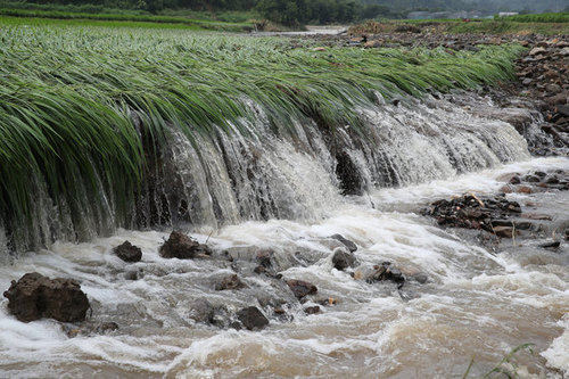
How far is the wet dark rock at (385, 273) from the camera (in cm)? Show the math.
Endpoints: (369, 274), (406, 281)
Real size ≈ 27.6 cm
Apparent size = √((406 - 369)² + (281 - 274)²) = 38 px
Focal length ≈ 590 px
Depth = focal length · real size / apparent size = 590 · 27.6 / 38 = 428.5 cm
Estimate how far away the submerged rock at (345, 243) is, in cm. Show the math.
Endpoints: (334, 234), (356, 250)
Real size ≈ 24.3 cm
Apparent size = √((356 - 334)² + (250 - 234)²) = 27 px
Depth = focal length · real size / apparent size = 590 · 24.3 / 27 = 531.0 cm
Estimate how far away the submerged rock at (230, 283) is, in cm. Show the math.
Endpoints: (215, 286), (246, 284)
Real size ≈ 21.4 cm
Apparent size = √((246 - 215)² + (286 - 284)²) = 31 px
Depth = focal length · real size / apparent size = 590 · 21.4 / 31 = 407.3 cm
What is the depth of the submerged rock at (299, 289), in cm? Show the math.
Endpoints: (289, 288), (317, 288)
Real size ≈ 19.7 cm
Apparent size = 317 - 289 = 28 px
Depth = focal length · real size / apparent size = 590 · 19.7 / 28 = 415.1 cm
